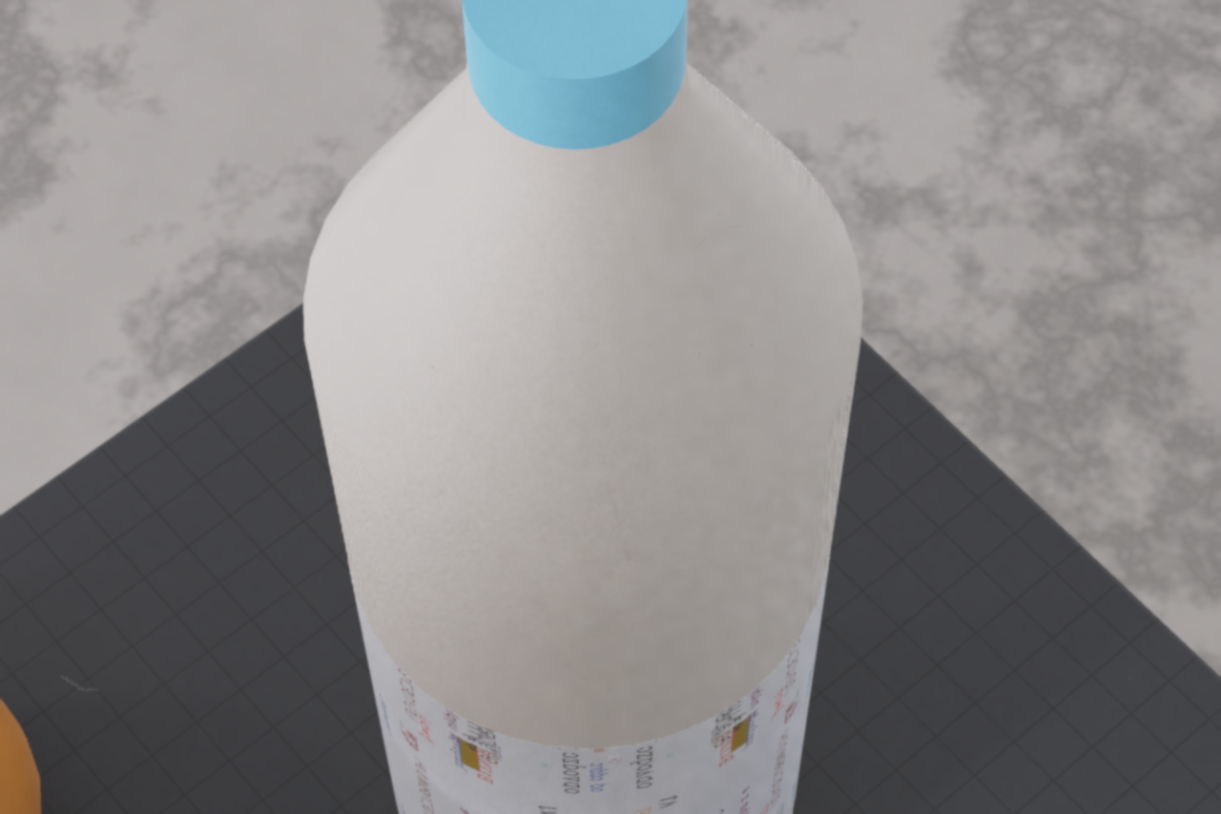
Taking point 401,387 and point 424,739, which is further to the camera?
point 424,739

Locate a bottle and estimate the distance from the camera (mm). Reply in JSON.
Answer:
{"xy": [586, 424], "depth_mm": 397}

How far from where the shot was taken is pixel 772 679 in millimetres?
486

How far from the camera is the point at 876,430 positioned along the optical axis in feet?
2.247

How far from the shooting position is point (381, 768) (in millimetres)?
641

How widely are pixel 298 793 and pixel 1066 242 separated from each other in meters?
1.076

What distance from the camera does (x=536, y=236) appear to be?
0.382 m

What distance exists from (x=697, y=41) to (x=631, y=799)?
1.253m

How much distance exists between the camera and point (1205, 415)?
1.581m

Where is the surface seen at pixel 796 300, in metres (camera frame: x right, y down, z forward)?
(0.028, -0.016, 0.409)

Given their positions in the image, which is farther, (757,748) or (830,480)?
(757,748)

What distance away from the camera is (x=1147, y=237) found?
5.383 feet

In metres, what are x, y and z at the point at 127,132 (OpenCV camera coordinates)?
(-0.297, -0.169, 1.683)

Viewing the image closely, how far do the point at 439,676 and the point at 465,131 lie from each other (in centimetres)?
12.2

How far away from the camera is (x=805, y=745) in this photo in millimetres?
643

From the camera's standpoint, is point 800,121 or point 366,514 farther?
point 800,121

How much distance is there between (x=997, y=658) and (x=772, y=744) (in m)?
0.150

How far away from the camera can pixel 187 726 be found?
64.6cm
